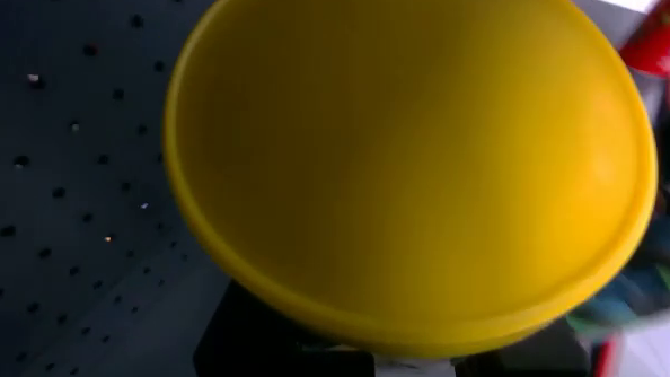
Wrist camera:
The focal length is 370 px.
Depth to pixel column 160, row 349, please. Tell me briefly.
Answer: 11.0 inches.
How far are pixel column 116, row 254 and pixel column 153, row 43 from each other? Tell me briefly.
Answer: It's about 5.3 inches.
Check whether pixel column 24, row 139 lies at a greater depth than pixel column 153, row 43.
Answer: No
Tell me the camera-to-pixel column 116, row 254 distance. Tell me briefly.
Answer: It's about 9.6 inches away.
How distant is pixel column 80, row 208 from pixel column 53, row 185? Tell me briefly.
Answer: 0.8 inches or so.
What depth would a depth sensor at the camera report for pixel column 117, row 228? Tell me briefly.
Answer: 9.4 inches from the camera.
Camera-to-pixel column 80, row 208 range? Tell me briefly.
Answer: It's roughly 8.4 inches from the lens.
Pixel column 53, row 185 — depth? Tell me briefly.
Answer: 7.8 inches, roughly.
